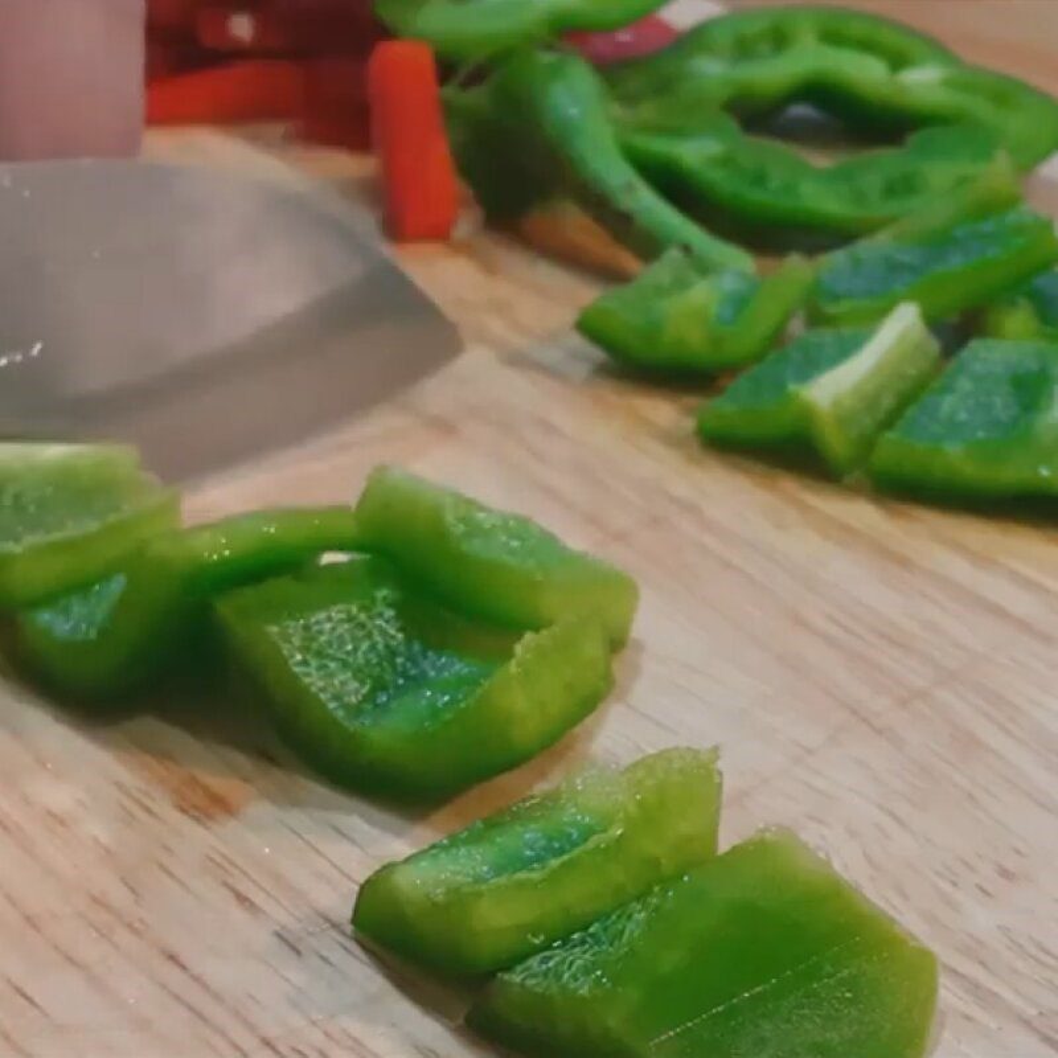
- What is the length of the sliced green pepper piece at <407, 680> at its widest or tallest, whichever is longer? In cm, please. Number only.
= 3.2
